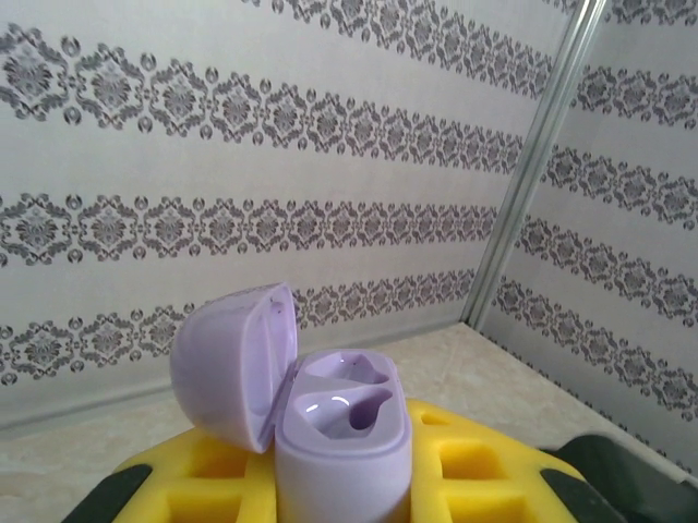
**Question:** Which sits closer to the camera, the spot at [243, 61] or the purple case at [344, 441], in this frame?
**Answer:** Pretty sure it's the purple case at [344, 441].

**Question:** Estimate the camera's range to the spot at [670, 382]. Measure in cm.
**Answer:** Depth: 66.1cm.

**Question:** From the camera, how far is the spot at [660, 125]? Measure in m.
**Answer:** It's 0.648m away.

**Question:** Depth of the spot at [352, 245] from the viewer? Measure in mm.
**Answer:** I'd estimate 643mm.

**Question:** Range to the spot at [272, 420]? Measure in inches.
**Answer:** 2.6in.

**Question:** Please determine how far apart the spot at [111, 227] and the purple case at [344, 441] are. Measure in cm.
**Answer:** About 44.2cm, straight-line.

